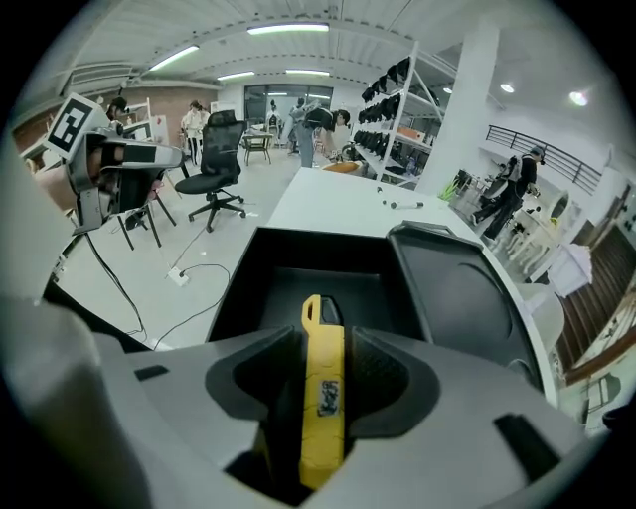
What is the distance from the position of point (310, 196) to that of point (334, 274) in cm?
21.9

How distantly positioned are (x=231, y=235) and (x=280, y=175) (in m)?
1.92

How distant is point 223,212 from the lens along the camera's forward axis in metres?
1.59

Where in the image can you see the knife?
(324, 394)

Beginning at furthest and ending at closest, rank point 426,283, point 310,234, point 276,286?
point 276,286 > point 310,234 > point 426,283

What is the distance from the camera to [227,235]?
1.35 m

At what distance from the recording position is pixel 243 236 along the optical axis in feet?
4.54

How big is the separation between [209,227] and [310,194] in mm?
1455

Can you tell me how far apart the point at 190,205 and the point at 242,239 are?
1.15 m

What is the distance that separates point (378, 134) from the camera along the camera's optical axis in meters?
1.40

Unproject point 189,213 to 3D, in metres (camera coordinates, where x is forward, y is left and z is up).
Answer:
(1.472, 1.632, 0.509)

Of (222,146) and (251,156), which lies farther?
(251,156)

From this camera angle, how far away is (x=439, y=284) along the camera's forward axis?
98 millimetres

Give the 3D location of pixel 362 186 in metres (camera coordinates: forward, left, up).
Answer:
(0.430, -0.125, 0.209)

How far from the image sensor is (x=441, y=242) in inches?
5.15

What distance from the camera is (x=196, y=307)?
0.82 meters

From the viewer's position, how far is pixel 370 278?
174 mm

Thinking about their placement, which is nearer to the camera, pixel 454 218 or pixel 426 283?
pixel 426 283
